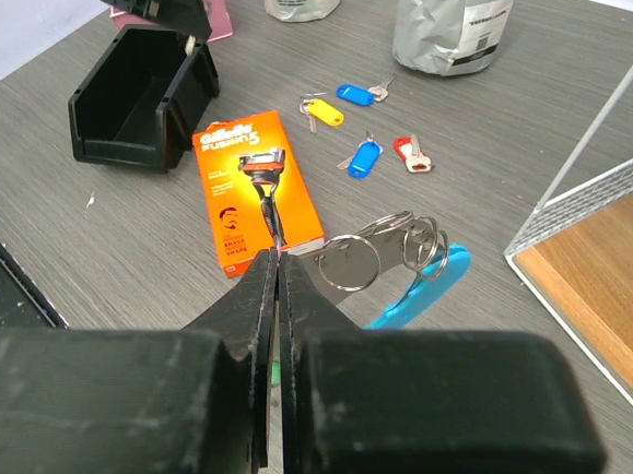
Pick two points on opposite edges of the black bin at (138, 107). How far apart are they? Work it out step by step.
Physical size ≈ 14.5 cm
Opposite edges: (77, 89), (207, 104)
Apparent size = √((207 − 77)² + (104 − 89)²) = 131 px
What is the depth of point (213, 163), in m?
0.453
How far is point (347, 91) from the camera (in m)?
0.512
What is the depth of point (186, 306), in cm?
39.6
